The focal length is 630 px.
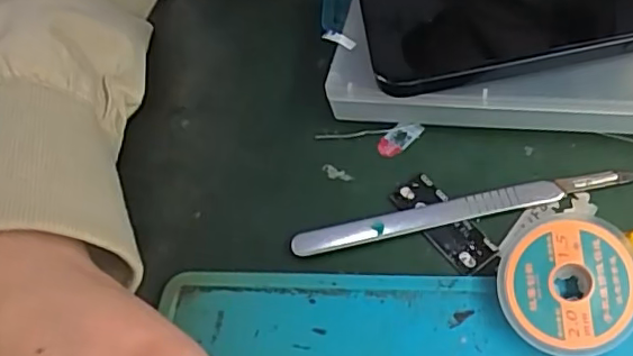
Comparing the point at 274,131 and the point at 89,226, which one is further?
the point at 274,131

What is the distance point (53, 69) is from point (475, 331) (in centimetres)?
16.6

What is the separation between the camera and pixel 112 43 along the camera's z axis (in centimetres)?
26.4

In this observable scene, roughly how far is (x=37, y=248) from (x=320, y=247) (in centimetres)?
8.2

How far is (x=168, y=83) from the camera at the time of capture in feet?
0.956

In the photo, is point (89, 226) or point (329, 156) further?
point (329, 156)

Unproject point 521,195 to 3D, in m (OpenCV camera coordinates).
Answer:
(0.074, 0.006, 0.218)

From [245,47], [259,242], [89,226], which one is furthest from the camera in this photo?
[245,47]

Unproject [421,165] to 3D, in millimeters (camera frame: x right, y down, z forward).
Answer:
(40, -5, 238)

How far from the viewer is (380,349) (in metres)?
0.199

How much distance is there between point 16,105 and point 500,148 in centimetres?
16.4

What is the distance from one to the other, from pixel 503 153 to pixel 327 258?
0.078 meters

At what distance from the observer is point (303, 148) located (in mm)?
258

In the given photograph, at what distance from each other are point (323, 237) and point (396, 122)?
2.19 inches

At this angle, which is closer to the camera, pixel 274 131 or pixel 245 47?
pixel 274 131

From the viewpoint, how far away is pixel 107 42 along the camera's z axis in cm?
26.2

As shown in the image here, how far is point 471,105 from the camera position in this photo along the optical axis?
0.228 meters

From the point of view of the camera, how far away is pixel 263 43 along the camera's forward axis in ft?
0.964

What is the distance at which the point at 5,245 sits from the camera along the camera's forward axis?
19.7 cm

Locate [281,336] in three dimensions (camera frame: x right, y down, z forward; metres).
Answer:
(-0.010, 0.052, 0.210)

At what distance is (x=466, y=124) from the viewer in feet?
0.781

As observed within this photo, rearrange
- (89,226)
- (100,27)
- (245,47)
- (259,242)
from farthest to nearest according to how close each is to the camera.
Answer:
(245,47) → (100,27) → (259,242) → (89,226)

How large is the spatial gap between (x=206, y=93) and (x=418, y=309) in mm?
135
